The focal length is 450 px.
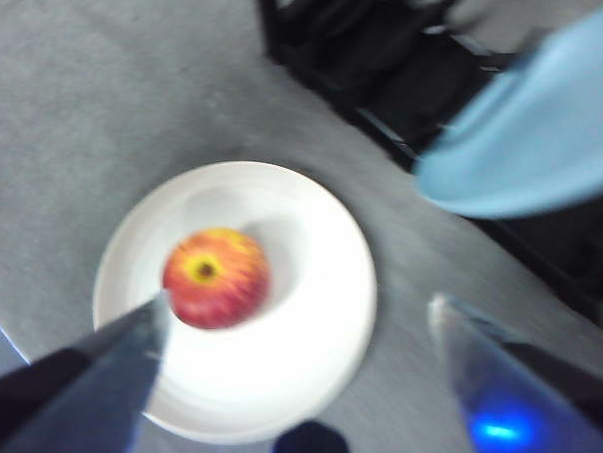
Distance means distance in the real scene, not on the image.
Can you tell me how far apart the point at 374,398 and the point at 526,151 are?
0.20 metres

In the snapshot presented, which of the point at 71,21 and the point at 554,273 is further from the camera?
the point at 71,21

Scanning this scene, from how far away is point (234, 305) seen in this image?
278 millimetres

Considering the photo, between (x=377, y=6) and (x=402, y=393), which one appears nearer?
(x=402, y=393)

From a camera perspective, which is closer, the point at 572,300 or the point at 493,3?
the point at 572,300

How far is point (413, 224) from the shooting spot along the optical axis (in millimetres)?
352

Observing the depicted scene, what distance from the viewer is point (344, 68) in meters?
0.36

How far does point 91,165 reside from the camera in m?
0.37

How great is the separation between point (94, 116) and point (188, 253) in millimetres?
179

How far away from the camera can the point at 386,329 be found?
1.100 feet

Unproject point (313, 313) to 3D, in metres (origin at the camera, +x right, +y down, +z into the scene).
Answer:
(0.009, 0.065, 0.337)

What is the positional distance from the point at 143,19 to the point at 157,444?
35.3cm

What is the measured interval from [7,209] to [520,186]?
14.74 inches

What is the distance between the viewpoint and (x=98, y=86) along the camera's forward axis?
0.39 m

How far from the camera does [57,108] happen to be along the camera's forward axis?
1.264ft

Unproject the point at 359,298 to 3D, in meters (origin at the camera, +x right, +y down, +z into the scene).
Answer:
(0.042, 0.052, 0.324)

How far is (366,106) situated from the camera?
1.152ft

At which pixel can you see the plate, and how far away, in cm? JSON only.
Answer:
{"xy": [296, 362], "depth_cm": 32.8}
